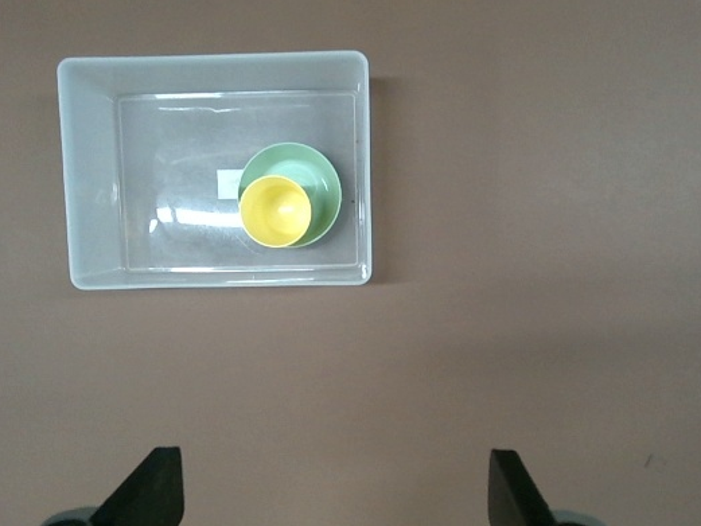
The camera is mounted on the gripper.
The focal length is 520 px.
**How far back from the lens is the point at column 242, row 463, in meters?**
0.662

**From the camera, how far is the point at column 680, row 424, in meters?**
0.643

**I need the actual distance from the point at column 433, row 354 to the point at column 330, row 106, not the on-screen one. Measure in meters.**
0.331

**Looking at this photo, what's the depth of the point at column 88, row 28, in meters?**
0.648

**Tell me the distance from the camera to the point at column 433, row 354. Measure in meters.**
0.649

